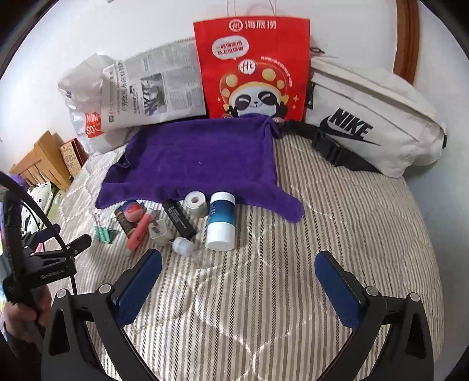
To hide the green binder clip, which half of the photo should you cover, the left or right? left
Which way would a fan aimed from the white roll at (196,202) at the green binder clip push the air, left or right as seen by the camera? left
